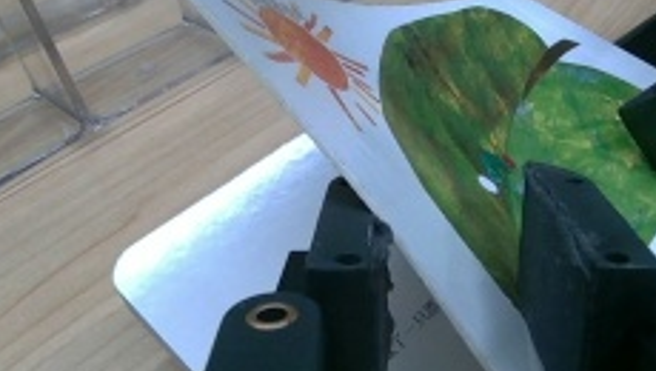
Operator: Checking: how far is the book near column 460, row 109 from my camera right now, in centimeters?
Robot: 16.0 centimeters
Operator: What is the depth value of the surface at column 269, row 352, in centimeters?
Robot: 6.4 centimeters
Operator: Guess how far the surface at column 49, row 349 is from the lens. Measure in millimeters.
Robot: 192 millimeters
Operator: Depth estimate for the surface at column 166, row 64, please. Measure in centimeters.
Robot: 30.3 centimeters
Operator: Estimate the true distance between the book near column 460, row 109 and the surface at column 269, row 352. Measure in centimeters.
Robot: 11.0 centimeters
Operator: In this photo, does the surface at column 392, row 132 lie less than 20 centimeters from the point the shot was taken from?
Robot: yes
